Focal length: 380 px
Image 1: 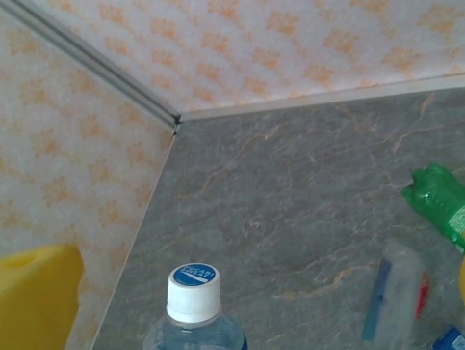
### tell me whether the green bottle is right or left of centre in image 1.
right

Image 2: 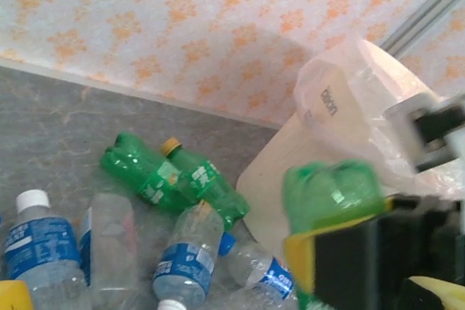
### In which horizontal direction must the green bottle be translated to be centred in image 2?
left

